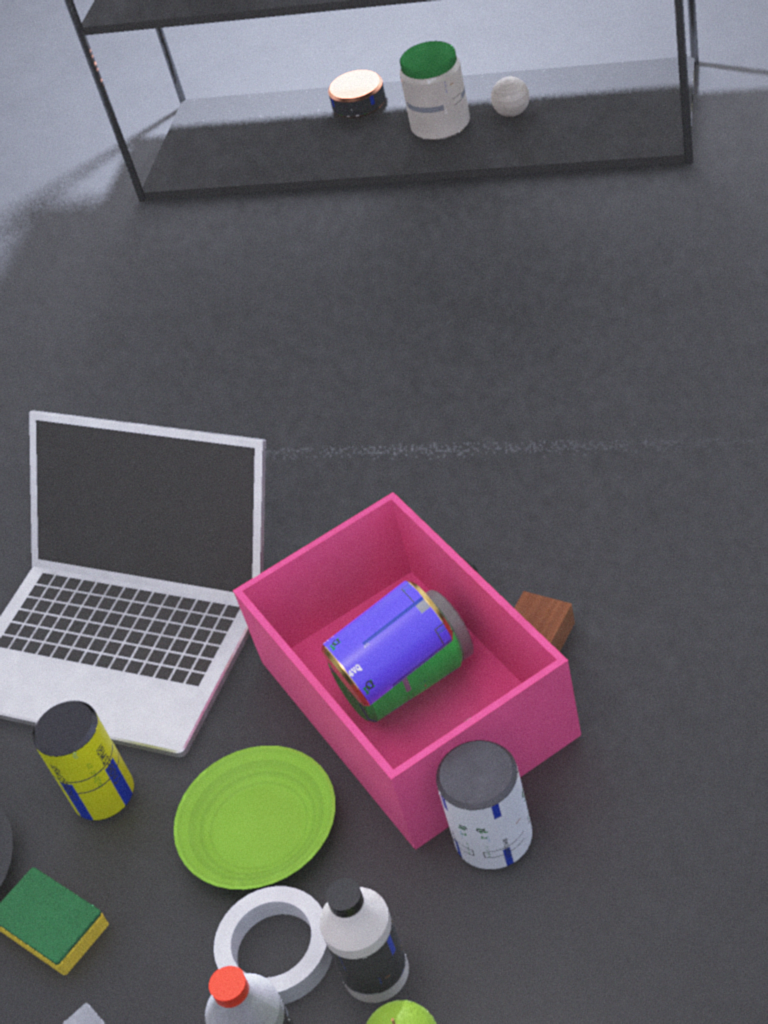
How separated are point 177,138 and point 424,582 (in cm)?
105.8

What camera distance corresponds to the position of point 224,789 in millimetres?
1539

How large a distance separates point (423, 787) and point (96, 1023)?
35.1cm

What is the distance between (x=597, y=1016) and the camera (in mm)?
1311

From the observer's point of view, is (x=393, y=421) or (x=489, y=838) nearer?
(x=489, y=838)

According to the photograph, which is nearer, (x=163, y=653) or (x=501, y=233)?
(x=163, y=653)

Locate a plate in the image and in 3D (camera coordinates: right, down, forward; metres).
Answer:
(254, 817), at (-0.128, 0.301, 1.515)

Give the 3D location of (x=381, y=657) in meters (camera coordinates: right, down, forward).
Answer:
(-0.002, 0.136, 1.441)

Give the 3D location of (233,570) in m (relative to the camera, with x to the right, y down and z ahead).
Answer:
(-0.167, 0.065, 1.702)

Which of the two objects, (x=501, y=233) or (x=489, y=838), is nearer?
(x=489, y=838)

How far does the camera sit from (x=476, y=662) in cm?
159.5

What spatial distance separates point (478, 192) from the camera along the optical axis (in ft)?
7.140

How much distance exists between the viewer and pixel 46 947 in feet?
4.702

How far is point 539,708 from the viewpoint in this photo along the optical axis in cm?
144.4

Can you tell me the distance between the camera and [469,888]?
4.656ft

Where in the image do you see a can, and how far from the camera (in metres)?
(484, 804), 1.351 metres

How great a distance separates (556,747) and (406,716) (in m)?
0.161

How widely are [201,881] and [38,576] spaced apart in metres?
0.481

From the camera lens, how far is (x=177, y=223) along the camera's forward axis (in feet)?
7.456
